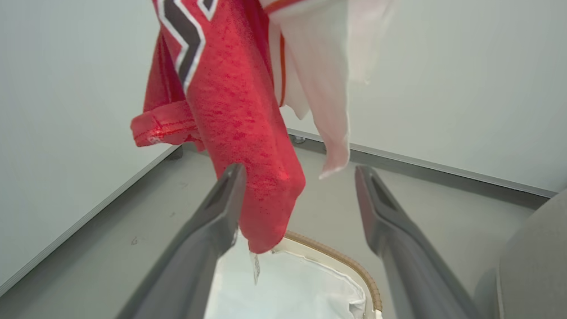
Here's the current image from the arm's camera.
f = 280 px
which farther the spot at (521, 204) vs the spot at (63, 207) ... the spot at (521, 204)
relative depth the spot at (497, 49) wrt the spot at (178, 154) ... -371 millimeters
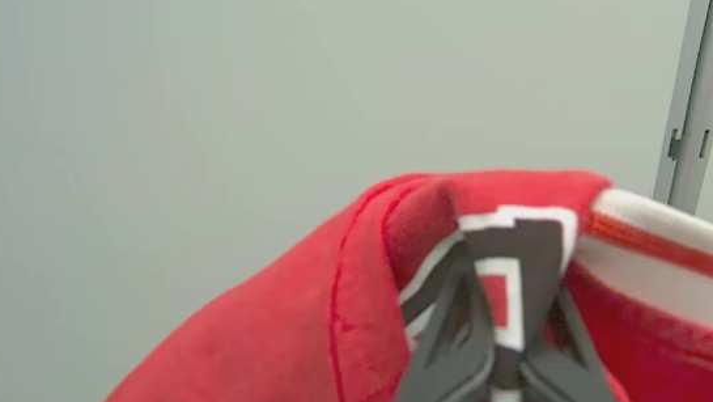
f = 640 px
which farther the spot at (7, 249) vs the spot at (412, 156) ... the spot at (412, 156)
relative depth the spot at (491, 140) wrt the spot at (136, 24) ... 127 millimeters
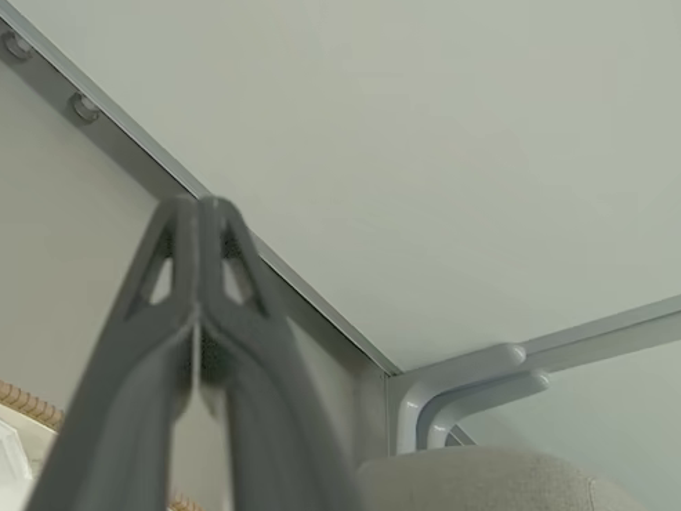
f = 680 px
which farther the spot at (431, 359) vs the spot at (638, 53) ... the spot at (431, 359)
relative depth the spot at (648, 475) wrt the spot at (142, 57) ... 506 millimeters
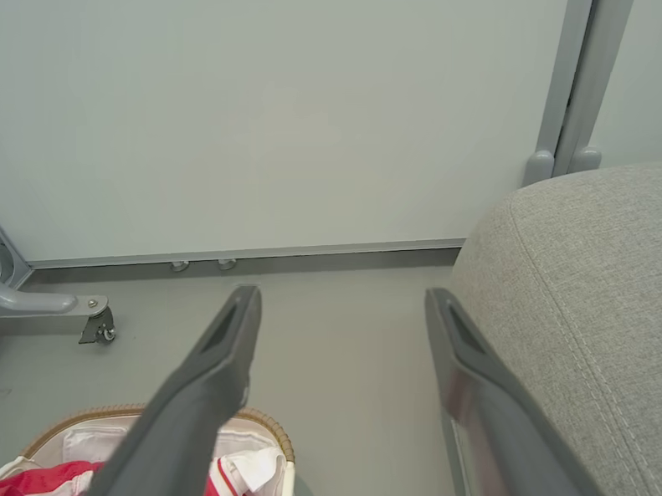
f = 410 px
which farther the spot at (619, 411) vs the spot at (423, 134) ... the spot at (423, 134)
